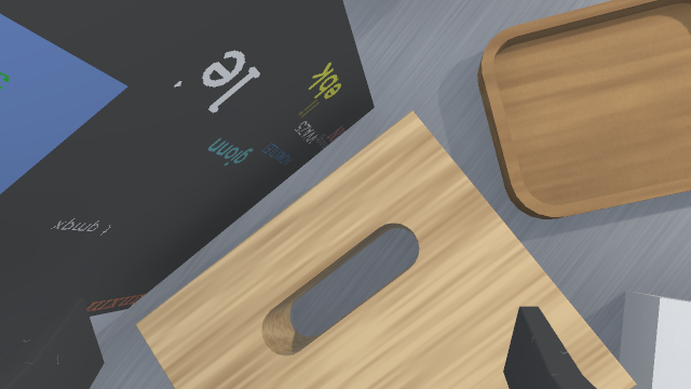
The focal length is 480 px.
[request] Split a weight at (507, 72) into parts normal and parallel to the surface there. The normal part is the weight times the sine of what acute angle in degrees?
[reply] about 90°
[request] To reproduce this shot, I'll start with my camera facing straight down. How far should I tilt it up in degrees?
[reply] about 11°
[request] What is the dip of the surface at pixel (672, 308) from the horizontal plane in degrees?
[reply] about 0°
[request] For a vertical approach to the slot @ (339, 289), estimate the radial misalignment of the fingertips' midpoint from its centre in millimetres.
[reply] about 6 millimetres
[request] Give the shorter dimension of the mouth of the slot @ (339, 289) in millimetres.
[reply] about 16 millimetres
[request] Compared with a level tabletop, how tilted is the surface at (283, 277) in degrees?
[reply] about 0°
